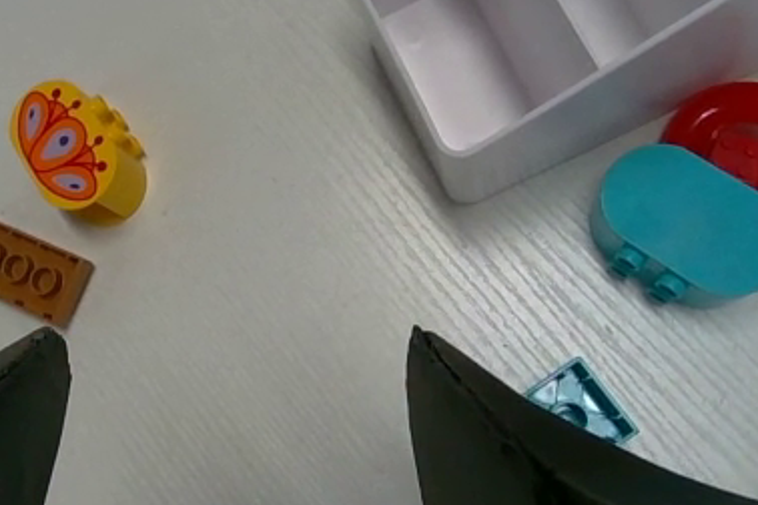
<question>If we cropped this photo down to only its left half, would the round yellow lego at column 83, row 159 still be in it?</question>
<answer>yes</answer>
<question>From the camera's view, the space between the small cyan lego at column 570, row 391 and the round yellow lego at column 83, row 159 lies on which side of the small cyan lego at column 570, row 391, left or right?</question>
<answer>left</answer>
<question>Using top-left origin pixel coordinates, which of the small cyan lego at column 570, row 391 or the round yellow lego at column 83, row 159 has the minimum vertical coordinate?</question>
<answer>the round yellow lego</answer>
